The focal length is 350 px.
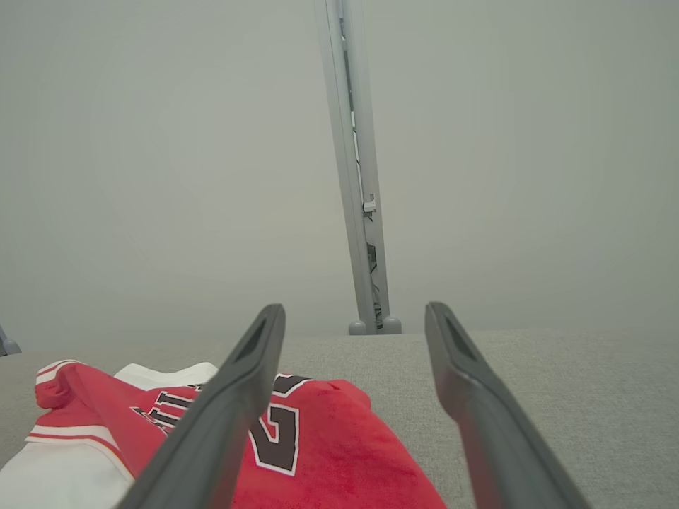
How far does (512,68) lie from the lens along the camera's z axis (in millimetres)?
562

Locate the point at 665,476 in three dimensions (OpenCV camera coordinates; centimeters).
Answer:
(20.9, 14.1, 19.8)

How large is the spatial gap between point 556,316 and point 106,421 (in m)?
0.727

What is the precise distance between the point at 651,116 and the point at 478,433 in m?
0.712

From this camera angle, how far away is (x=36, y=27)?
2.149 feet

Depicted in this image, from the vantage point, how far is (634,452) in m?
0.218

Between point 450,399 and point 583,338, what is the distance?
384 millimetres

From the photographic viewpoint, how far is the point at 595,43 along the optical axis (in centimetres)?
53.0

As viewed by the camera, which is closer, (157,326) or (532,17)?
(532,17)

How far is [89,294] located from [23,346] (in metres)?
0.312

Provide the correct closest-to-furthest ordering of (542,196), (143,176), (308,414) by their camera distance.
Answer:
1. (308,414)
2. (542,196)
3. (143,176)

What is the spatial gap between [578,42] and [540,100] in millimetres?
93

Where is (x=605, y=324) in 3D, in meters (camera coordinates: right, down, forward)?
(0.517, 0.136, 0.646)

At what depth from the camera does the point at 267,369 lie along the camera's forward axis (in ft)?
0.272

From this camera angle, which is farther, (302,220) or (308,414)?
(302,220)

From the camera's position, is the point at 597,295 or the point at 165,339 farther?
the point at 165,339

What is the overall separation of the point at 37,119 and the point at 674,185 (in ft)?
3.859

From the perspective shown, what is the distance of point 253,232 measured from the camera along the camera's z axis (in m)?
0.712

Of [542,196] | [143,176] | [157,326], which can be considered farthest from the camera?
[157,326]

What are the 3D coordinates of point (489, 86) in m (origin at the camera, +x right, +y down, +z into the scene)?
(0.243, -0.271, 0.576)

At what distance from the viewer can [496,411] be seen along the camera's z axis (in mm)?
67

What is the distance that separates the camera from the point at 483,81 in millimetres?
575

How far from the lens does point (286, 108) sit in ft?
2.073
